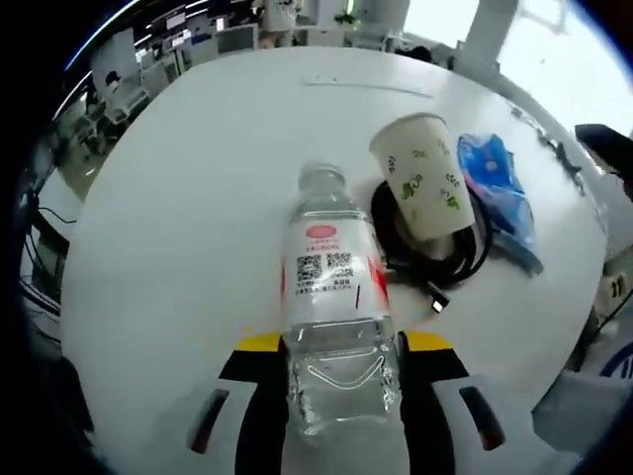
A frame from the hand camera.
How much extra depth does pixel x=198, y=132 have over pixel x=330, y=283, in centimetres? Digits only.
13.3
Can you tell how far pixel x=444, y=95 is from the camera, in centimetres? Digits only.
39.9
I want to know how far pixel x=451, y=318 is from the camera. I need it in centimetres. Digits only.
14.1
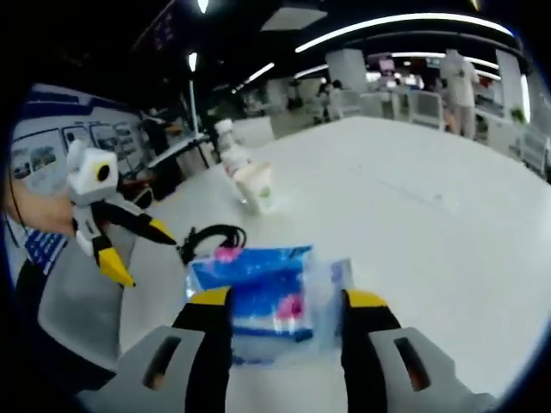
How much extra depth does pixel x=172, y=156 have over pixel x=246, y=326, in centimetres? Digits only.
47.8
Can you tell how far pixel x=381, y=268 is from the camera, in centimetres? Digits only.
18.4
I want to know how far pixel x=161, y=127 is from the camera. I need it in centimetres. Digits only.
185.1
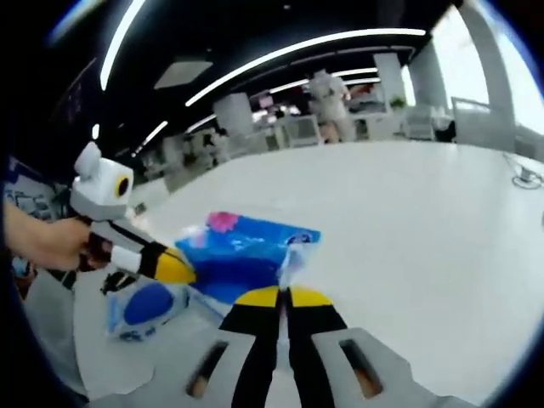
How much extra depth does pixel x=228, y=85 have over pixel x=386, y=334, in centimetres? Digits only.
406.5
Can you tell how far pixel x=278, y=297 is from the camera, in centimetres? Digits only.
9.4
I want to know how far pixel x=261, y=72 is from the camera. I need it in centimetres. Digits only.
392.2
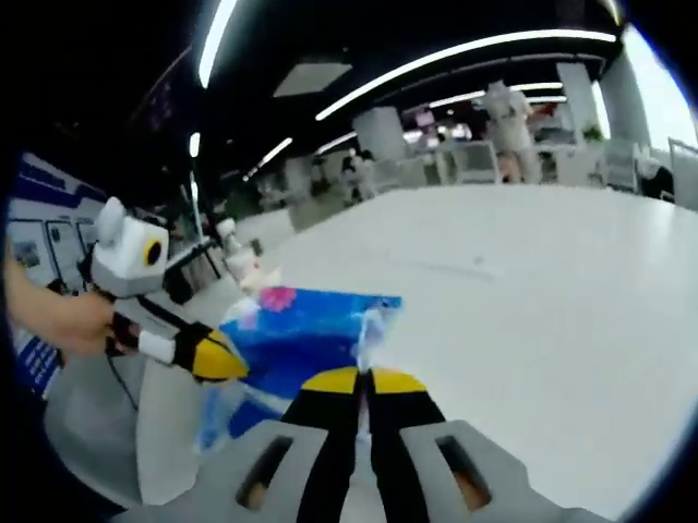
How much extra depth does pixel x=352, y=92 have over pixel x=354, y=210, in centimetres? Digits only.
275.7
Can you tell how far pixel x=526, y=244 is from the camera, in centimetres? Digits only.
31.8
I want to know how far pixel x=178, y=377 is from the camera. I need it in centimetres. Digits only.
27.2
